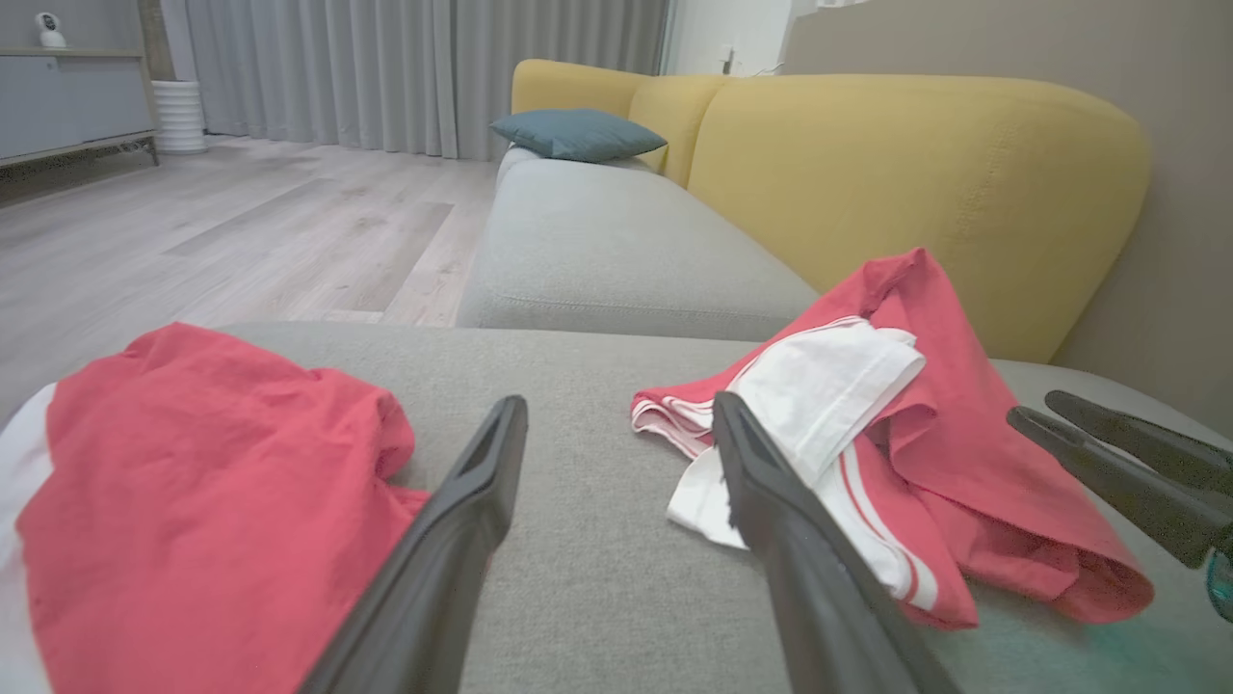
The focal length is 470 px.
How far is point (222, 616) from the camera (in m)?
0.17
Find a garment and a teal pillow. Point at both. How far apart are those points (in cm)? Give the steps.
Garment: pixel (216, 517), depth ≈ 19.4 cm
Teal pillow: pixel (589, 136), depth ≈ 157.0 cm
Gap across the image ≈ 84.8 cm
Depth gap = 157.0 − 19.4 = 137.6 cm
Total distance = √(gap across the image² + depth gap²) = √(84.8² + 137.6²) = 161.6 cm
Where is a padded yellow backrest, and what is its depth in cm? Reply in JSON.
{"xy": [858, 167], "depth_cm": 75.5}
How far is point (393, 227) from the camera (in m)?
1.81
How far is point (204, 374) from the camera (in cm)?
23.0
